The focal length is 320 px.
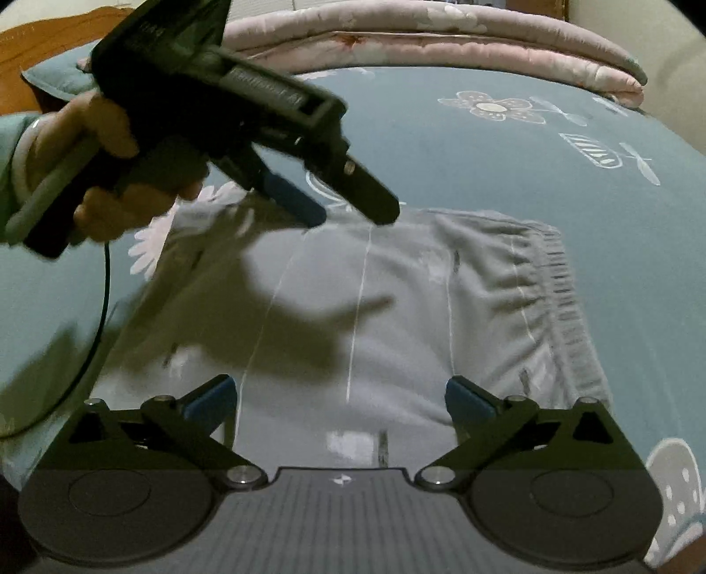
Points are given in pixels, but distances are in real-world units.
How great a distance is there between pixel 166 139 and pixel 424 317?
0.532 ft

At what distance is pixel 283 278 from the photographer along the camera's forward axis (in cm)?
20.4

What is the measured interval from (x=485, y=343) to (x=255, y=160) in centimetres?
19.0

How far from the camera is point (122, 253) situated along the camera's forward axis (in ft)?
0.905

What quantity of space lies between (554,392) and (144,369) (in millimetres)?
230

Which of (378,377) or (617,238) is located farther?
(617,238)

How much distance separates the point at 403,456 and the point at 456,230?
0.141 meters

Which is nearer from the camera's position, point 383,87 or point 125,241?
point 125,241

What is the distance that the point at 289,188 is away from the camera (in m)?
0.235

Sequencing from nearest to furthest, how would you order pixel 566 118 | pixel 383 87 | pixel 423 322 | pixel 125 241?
1. pixel 423 322
2. pixel 125 241
3. pixel 566 118
4. pixel 383 87

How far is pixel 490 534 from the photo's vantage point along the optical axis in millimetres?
35

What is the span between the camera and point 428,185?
27.3 cm

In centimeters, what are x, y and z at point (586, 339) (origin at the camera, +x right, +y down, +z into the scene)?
(13.4, 2.0, 14.3)

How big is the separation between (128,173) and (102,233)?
0.037 metres

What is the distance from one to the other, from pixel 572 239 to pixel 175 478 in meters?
0.284

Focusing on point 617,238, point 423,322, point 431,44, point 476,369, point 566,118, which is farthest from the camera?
point 431,44

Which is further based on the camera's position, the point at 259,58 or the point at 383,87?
the point at 259,58

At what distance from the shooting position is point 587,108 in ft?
1.490

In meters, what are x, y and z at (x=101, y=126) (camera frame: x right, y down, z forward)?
(-0.114, -0.084, 0.107)

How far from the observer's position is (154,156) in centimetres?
13.1

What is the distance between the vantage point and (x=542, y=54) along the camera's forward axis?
56.3 centimetres

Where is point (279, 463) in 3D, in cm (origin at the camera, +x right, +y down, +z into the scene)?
(-2.8, 7.3, 13.5)

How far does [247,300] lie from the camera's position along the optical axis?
0.641 ft
